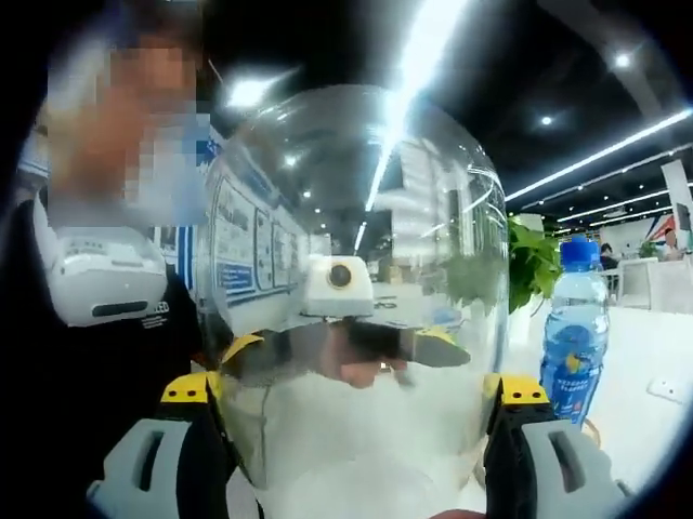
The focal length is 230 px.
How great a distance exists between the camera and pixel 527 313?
448 millimetres

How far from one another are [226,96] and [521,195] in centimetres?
550.3

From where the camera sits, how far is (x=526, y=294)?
0.388 meters

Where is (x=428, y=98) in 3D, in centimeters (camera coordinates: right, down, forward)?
(82.7, -193.1, 201.7)

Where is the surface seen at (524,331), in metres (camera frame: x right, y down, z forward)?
(0.436, 0.166, 0.460)

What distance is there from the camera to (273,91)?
1782 millimetres

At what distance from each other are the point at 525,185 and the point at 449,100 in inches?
105.83

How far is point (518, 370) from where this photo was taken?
33.5 cm

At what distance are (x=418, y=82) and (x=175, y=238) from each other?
261.3cm

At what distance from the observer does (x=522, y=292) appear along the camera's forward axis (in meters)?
0.395

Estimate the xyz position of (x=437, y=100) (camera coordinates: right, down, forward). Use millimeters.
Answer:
(939, -1919, 1995)

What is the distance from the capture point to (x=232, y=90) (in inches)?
59.00

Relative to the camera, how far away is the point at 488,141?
8.277ft

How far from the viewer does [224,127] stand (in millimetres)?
1871

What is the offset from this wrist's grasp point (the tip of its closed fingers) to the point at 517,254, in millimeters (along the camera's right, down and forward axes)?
(332, -82, 276)

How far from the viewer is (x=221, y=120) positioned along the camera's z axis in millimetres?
1765

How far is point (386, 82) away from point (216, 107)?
1735 millimetres

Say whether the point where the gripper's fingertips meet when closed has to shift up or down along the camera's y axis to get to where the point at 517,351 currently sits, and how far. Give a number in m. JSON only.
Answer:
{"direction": "down", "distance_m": 0.147}

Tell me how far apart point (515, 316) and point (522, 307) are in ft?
0.087

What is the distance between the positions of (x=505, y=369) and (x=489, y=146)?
136.67 inches
